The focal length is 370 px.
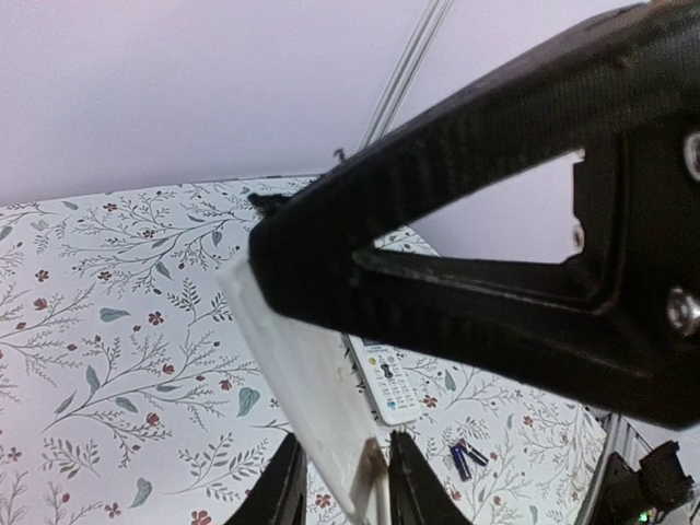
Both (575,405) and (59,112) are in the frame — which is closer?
(59,112)

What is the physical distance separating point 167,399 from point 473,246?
577mm

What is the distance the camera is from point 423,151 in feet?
0.135

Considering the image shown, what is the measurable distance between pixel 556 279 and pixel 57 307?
40.2 centimetres

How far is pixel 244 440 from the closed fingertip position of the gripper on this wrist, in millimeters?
239

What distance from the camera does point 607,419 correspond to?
1.676ft

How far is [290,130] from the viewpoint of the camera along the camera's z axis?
2.064ft

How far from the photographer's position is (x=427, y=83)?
68.0 centimetres

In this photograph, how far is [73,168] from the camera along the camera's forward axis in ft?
1.308

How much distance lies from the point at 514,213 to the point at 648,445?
0.526m

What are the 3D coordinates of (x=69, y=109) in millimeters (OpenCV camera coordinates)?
(-342, -182, 346)

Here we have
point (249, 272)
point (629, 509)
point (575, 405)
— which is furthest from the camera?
point (575, 405)

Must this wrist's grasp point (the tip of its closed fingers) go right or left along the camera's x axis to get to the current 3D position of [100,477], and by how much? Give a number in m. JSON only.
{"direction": "left", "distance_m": 0.190}

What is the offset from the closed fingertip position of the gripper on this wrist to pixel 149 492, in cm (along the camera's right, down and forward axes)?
(-15.2, 12.8, 12.5)

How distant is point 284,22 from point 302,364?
1.783ft

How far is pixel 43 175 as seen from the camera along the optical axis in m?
0.369

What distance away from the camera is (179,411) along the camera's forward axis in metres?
0.283

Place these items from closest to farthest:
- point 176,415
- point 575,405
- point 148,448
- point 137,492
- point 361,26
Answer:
point 137,492 → point 148,448 → point 176,415 → point 575,405 → point 361,26

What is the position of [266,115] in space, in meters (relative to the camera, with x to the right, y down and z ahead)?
(-0.133, -0.233, 0.571)

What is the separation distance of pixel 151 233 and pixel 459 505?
1.539 ft

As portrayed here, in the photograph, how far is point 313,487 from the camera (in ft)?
0.917

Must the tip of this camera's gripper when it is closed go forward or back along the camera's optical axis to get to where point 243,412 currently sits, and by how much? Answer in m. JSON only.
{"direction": "forward", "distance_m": 0.215}

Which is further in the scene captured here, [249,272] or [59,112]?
[59,112]

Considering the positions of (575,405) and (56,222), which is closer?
(56,222)

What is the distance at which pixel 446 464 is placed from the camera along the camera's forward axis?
0.344m

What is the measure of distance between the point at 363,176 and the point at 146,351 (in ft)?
1.116

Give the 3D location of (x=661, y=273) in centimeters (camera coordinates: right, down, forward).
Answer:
(4.4, 0.2, 3.9)
